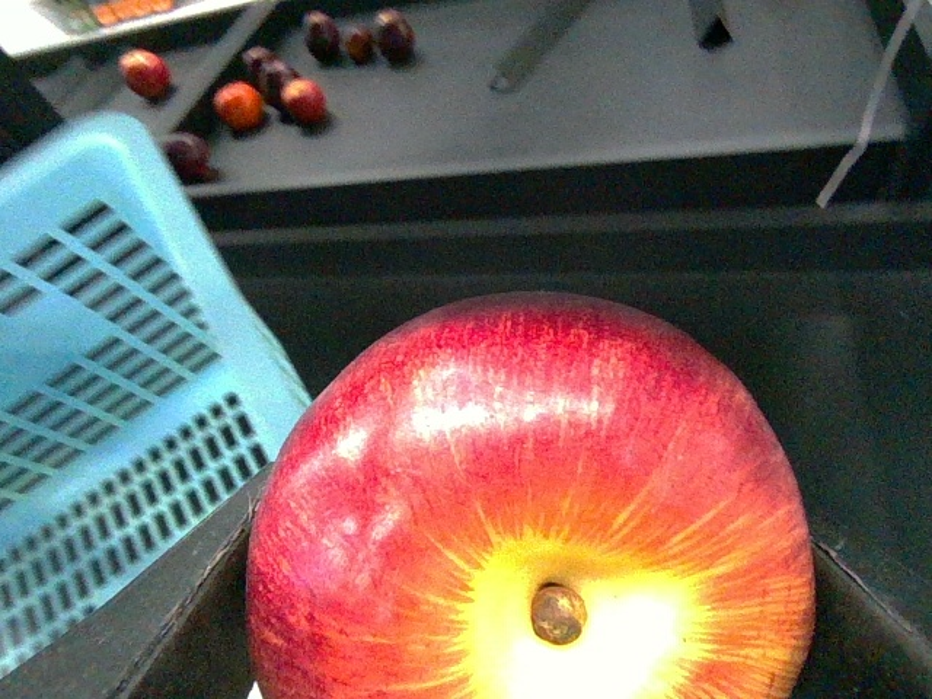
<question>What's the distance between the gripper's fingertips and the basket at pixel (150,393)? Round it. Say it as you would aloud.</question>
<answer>thirty-eight centimetres</answer>
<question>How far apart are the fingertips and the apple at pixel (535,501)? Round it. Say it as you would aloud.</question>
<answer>four centimetres</answer>
